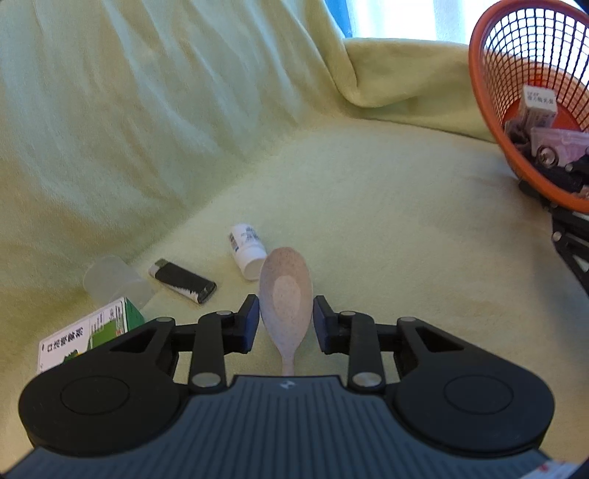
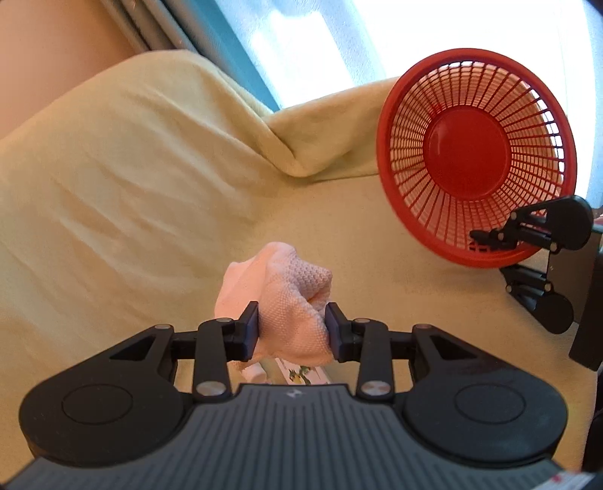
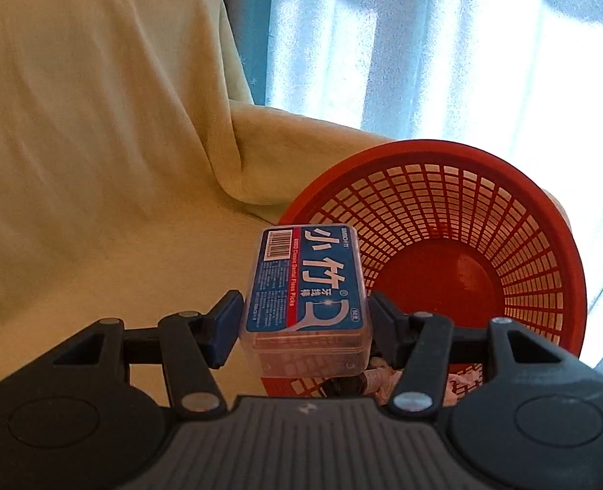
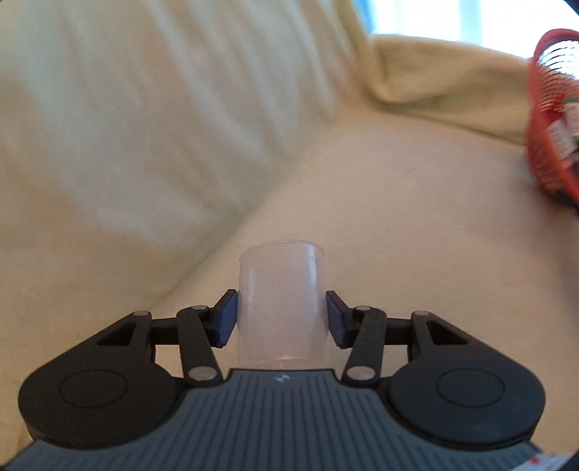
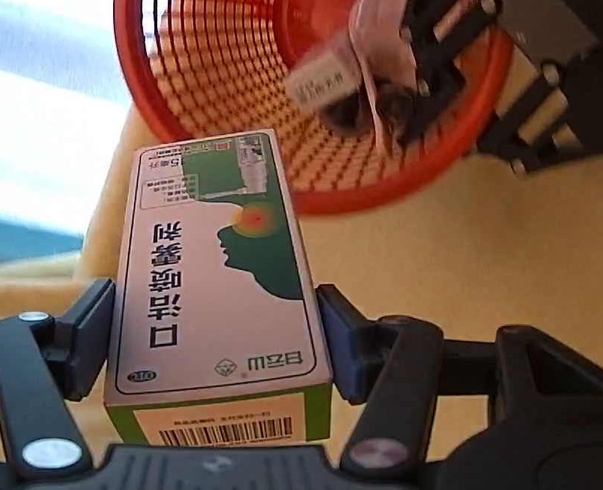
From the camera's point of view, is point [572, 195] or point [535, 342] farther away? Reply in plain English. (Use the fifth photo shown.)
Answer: Farther: point [572, 195]
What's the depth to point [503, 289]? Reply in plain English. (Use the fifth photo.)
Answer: Its depth is about 32.6 centimetres.
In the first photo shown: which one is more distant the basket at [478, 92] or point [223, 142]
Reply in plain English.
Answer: Point [223, 142] is farther.
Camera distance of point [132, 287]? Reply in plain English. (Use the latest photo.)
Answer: Roughly 13.2 centimetres.
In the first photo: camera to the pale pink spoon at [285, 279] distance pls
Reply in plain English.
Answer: It's 14.7 centimetres away.
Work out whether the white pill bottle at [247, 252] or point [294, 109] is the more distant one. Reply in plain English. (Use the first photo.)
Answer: Probably point [294, 109].
